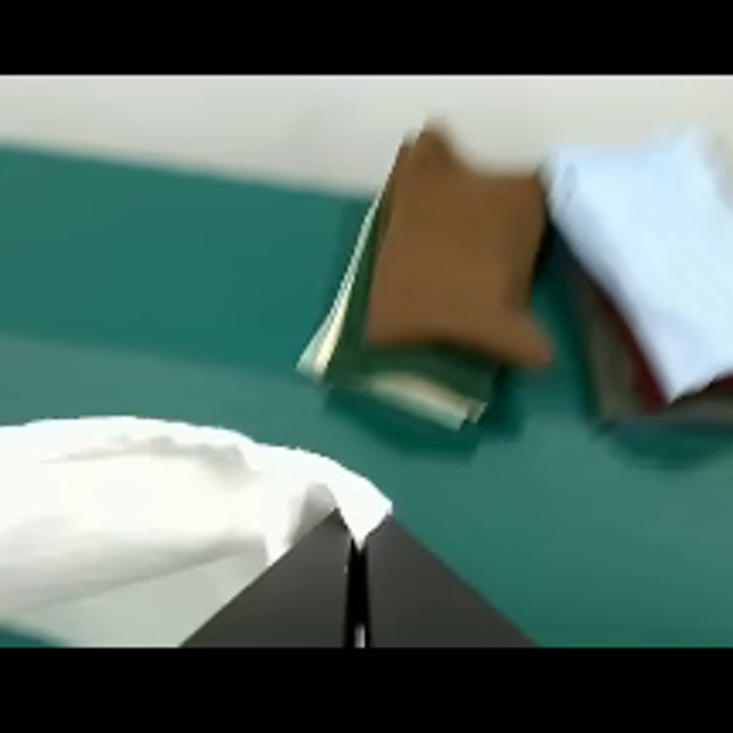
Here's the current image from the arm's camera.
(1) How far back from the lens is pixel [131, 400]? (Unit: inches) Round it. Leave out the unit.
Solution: 30
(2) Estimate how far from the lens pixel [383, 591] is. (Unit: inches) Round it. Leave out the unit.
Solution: 5
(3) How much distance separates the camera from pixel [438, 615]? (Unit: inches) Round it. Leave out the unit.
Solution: 4
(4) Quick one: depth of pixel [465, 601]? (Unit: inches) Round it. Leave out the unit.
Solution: 5
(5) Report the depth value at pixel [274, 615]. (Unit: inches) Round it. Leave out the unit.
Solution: 4
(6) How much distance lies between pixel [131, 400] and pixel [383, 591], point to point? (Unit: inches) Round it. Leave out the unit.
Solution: 27
